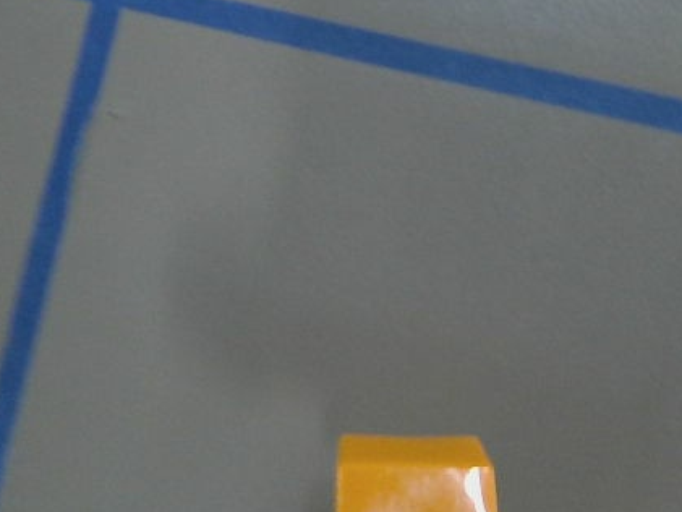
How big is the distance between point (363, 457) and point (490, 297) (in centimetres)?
8.6

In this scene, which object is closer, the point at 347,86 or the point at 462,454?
the point at 462,454

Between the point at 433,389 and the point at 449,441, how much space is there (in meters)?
0.065

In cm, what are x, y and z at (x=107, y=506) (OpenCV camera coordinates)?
(-7.1, 7.6, 23.2)

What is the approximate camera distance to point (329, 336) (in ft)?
0.744

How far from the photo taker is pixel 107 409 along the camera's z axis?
0.763 feet

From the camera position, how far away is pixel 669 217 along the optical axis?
21.8 centimetres

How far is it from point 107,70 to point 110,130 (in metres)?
0.019

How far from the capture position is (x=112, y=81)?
0.767 ft

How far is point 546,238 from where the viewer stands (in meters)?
0.221

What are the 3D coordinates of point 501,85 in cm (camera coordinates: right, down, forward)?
(4.8, -5.2, 22.3)

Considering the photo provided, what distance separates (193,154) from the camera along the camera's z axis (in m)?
0.231

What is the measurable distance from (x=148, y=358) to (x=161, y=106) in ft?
0.256

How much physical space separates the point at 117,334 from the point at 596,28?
0.173m

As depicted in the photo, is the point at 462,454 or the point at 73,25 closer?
the point at 462,454

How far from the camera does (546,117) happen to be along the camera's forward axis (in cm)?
22.2

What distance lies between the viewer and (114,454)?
0.232m

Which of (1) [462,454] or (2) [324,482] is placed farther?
(2) [324,482]

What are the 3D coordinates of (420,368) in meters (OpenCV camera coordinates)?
(0.024, 0.033, 0.224)

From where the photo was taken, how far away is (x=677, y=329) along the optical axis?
8.57 inches

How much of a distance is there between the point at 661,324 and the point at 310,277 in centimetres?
10.4
